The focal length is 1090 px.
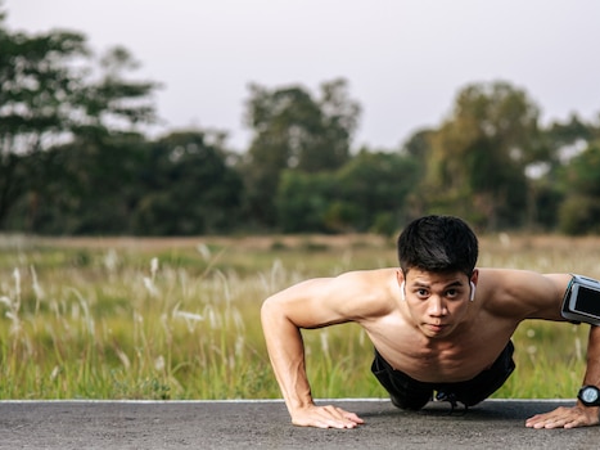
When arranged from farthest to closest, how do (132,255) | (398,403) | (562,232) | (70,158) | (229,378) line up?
(562,232)
(70,158)
(132,255)
(229,378)
(398,403)

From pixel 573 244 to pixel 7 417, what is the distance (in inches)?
1173

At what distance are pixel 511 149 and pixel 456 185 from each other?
144 inches

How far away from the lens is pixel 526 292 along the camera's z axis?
449 cm

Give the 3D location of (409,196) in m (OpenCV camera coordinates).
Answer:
(6.27, -1.66, 62.50)

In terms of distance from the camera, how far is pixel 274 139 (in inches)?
3068

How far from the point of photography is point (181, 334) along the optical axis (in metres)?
9.35

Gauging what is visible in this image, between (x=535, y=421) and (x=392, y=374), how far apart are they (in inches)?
25.3

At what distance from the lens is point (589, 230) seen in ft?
172

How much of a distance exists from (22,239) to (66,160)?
11932 millimetres

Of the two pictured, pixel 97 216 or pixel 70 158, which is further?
pixel 97 216

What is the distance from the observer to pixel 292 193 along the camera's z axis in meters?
68.7

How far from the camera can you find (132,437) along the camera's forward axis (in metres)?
4.35

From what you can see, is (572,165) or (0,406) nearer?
(0,406)

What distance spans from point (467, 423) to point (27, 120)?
127ft

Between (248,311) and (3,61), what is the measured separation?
3269 centimetres

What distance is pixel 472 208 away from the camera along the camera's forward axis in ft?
186

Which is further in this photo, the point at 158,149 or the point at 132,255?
the point at 158,149

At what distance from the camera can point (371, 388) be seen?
691 cm

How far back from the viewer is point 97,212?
60.4 metres

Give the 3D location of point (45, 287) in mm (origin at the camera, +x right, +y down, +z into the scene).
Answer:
(-3287, 805, 14053)

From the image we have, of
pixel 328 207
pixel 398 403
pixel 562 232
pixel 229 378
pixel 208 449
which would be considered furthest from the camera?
pixel 328 207

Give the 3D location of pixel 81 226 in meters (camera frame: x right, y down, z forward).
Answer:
(-12.05, 0.11, 60.02)
